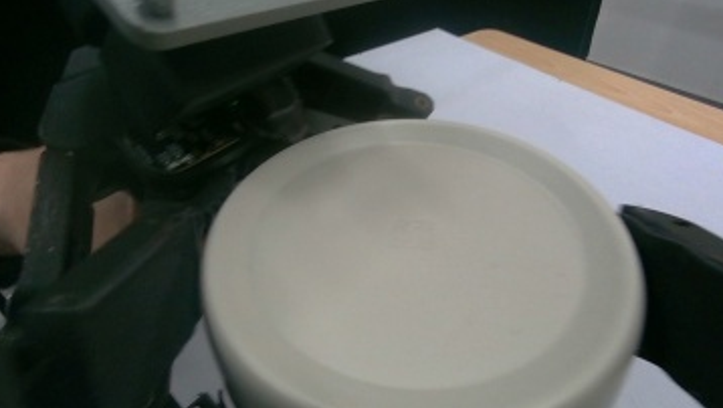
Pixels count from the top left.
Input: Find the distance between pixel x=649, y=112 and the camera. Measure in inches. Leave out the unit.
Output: 16.6
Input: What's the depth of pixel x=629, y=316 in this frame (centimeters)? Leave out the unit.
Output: 6.7
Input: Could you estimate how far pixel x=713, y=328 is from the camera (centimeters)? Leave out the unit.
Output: 6.8
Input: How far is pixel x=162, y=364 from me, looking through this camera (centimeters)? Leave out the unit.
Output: 7.5
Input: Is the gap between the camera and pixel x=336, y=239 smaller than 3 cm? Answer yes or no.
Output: No
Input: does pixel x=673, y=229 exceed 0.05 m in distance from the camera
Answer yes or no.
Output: Yes
